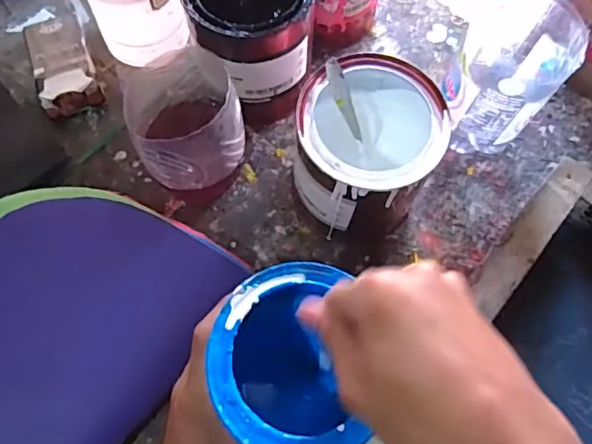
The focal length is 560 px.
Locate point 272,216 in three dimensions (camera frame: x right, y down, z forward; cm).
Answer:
(-2.1, -0.7, 50.6)

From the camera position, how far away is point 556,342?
0.468 m

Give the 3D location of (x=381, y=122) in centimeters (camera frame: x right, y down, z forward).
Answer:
(7.7, -9.2, 49.5)

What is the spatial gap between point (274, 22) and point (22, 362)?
332 millimetres

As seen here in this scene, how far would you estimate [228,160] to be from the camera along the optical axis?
1.473 ft

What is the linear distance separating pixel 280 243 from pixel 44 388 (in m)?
0.217

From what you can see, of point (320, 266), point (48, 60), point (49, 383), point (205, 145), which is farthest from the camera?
point (48, 60)

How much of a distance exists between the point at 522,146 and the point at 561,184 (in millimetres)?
71

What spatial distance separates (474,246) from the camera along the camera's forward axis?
0.506 metres

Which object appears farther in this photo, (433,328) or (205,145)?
(205,145)

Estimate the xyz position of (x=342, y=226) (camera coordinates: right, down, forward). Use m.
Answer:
(0.038, 0.001, 0.452)

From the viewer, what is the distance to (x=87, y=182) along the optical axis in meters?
0.521

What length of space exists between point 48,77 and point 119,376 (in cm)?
27.7

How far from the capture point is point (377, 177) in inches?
15.05

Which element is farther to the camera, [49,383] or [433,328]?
[49,383]

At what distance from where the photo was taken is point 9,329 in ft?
1.503

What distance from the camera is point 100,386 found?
45.5 cm

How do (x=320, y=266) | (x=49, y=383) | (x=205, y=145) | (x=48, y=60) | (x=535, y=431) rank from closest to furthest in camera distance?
(x=535, y=431) → (x=320, y=266) → (x=205, y=145) → (x=49, y=383) → (x=48, y=60)

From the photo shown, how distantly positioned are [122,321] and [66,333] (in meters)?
0.046

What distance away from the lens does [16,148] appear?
19.57 inches

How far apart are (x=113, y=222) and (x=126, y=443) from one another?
17.0 centimetres

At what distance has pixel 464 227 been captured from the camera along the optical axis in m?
0.510

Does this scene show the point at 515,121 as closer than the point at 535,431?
No
